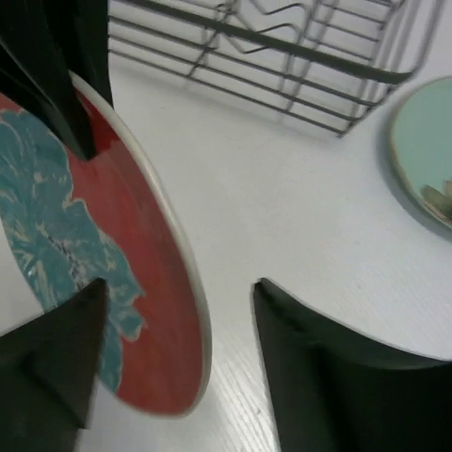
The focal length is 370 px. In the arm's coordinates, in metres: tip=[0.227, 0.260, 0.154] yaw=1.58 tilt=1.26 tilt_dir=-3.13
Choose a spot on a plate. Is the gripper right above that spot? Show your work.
Plate: pixel (436, 129)
Where the gripper would land: (179, 293)
Error right in the picture ≈ 0.262 m
Error up in the picture ≈ 0.208 m
Picture right, in the arm's axes = (cos(yaw), sin(yaw)) = (cos(1.58), sin(1.58)) = (-0.009, 1.000)
Picture up, in the arm's axes = (-sin(yaw), cos(yaw)) = (-1.000, -0.009)
Move = error right * picture right + error up * picture up = 0.262 * (-0.009, 1.000) + 0.208 * (-1.000, -0.009) = (-0.210, 0.260) m
New position = tip + move = (0.227, 0.260) + (-0.210, 0.260) = (0.017, 0.520) m
Length of the move = sqrt((-0.210)^2 + 0.260^2) = 0.334 m
Lined up (within 0.02 m)? 0.334 >= 0.02, so no
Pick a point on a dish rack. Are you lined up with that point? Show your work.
Dish rack: pixel (318, 61)
Where the gripper would land: (179, 293)
Error right in the picture ≈ 0.115 m
Error up in the picture ≈ 0.214 m
Picture right, in the arm's axes = (cos(yaw), sin(yaw)) = (cos(1.58), sin(1.58)) = (-0.009, 1.000)
Picture up, in the arm's axes = (-sin(yaw), cos(yaw)) = (-1.000, -0.009)
Move = error right * picture right + error up * picture up = 0.115 * (-0.009, 1.000) + 0.214 * (-1.000, -0.009) = (-0.215, 0.113) m
New position = tip + move = (0.227, 0.260) + (-0.215, 0.113) = (0.012, 0.373) m
Length of the move = sqrt((-0.215)^2 + 0.113^2) = 0.243 m
Lined up (within 0.02 m)? 0.243 >= 0.02, so no
